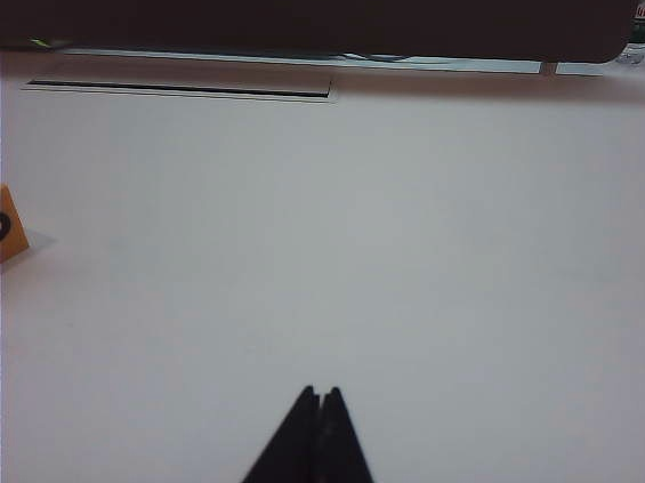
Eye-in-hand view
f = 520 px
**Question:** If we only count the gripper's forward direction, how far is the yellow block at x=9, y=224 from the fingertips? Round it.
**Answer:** roughly 9 inches

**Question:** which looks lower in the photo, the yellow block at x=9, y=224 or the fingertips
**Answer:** the fingertips

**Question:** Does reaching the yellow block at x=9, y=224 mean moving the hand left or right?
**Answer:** left

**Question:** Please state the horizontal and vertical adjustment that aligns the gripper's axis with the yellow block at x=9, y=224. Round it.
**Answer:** left 9 inches / down 4 inches

